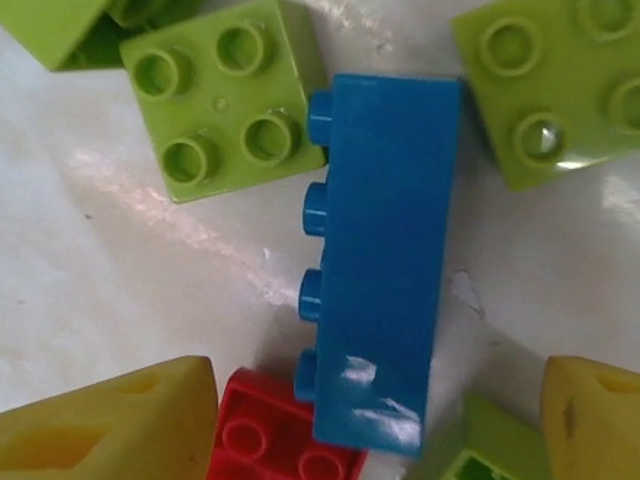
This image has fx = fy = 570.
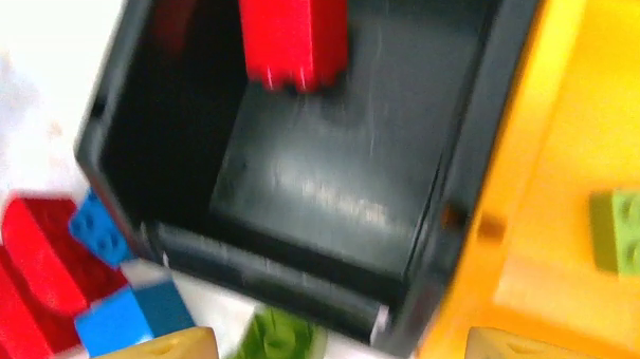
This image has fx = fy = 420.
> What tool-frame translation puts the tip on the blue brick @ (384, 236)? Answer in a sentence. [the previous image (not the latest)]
To bring the fingertips to the blue brick @ (384, 236), the gripper must move 0.1 centimeters right, 2.3 centimeters up and 0.8 centimeters forward.
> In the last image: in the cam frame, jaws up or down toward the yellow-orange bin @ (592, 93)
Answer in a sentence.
In image space, the end effector points at the yellow-orange bin @ (592, 93) after moving up.
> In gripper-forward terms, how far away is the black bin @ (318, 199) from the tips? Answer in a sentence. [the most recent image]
The approach depth from the fingertips to the black bin @ (318, 199) is about 10.3 centimeters.
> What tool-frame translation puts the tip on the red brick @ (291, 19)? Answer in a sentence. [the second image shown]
The three-part move needed to put the fingertips on the red brick @ (291, 19) is 1.7 centimeters left, 6.3 centimeters up and 9.5 centimeters forward.
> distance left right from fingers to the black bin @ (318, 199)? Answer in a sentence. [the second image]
The lateral move that lines the hand up with the black bin @ (318, 199) is 1.0 centimeters left.
